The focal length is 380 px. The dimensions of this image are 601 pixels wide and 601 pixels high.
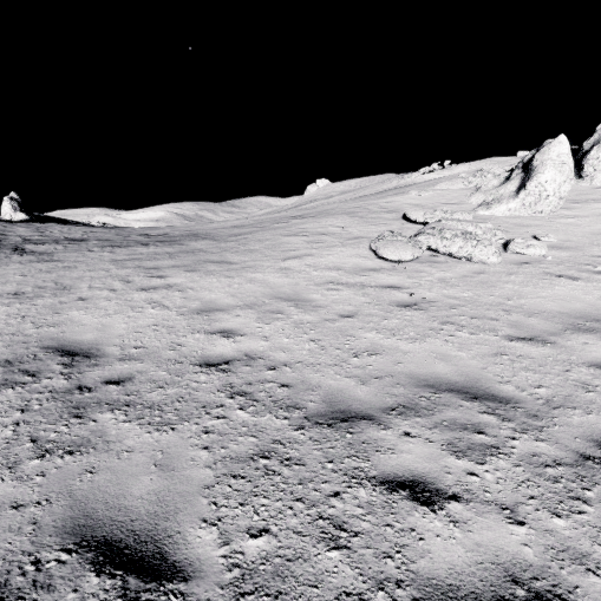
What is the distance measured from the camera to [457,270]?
9.48 metres

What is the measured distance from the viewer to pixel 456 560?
2682 millimetres

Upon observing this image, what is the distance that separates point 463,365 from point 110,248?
13.9 m

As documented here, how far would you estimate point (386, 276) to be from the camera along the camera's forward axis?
30.5 feet

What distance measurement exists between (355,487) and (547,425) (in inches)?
96.9

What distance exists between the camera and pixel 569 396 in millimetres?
4819

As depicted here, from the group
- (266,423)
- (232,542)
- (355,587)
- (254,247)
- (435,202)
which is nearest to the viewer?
(355,587)

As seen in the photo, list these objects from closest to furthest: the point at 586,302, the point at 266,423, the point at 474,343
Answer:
the point at 266,423
the point at 474,343
the point at 586,302

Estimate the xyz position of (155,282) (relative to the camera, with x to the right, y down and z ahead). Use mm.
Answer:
(-3614, -411, 9279)

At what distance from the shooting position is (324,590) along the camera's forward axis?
2.42 meters

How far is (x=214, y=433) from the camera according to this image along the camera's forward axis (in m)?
3.95

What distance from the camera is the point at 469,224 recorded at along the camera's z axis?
1102 cm

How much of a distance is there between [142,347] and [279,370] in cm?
242

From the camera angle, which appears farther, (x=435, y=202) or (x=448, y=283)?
(x=435, y=202)

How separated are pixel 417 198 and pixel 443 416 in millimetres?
14452

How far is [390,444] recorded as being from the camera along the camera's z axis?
3842mm

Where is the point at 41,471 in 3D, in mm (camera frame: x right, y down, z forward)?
(-2446, 1624, 3365)

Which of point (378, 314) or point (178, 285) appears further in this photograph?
point (178, 285)

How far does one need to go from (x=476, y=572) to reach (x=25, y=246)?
19.2m

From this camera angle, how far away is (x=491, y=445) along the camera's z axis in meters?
3.89

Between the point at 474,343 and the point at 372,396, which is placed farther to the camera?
the point at 474,343

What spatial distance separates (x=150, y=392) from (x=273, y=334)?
92.5 inches

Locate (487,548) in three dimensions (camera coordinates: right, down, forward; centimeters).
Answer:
(140, 187, 278)
